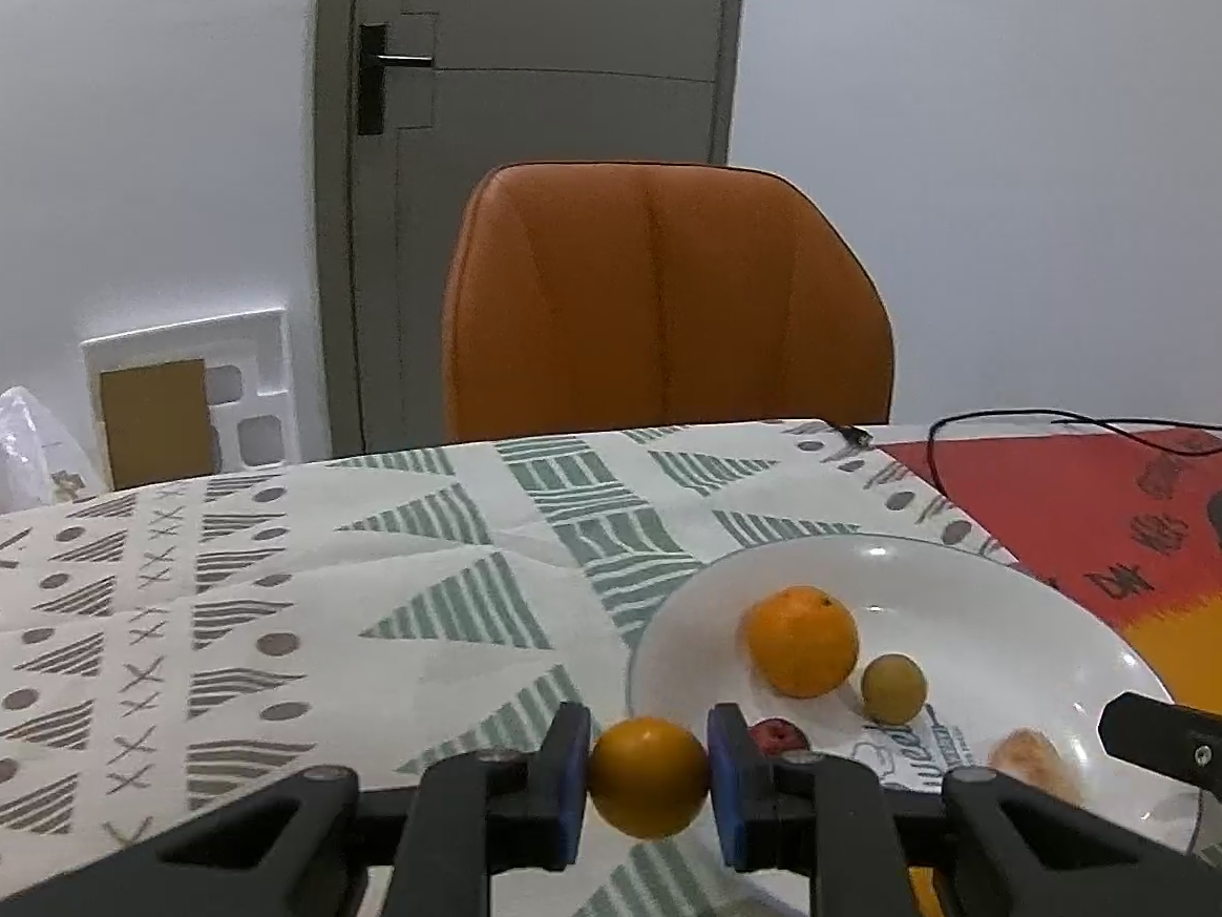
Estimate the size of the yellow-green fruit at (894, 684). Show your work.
Actual span: about 2.7 cm
Edge pixels: (894, 653), (894, 726)
Span in pixels = 726 - 653 = 73 px
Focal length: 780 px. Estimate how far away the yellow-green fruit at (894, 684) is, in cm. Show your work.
Depth = focal length * actual span / span in pixels = 780 * 2.7 / 73 = 28.8 cm
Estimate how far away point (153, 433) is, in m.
1.37
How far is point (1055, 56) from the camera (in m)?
0.77
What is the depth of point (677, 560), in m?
0.37
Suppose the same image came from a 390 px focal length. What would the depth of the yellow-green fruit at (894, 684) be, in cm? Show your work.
Depth = focal length * actual span / span in pixels = 390 * 2.7 / 73 = 14.4 cm
